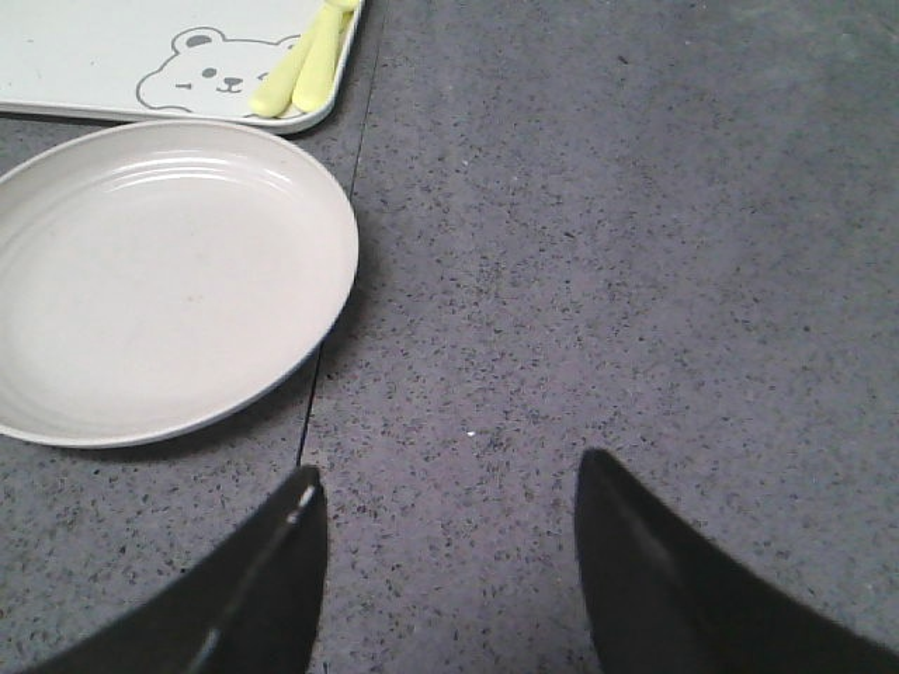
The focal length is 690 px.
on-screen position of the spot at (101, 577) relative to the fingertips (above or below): below
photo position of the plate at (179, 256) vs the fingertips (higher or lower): higher
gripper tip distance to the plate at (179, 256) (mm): 282
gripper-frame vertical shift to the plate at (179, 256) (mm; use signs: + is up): -21
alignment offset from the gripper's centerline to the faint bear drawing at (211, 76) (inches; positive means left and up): [6.0, 2.4]
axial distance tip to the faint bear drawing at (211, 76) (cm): 37.9
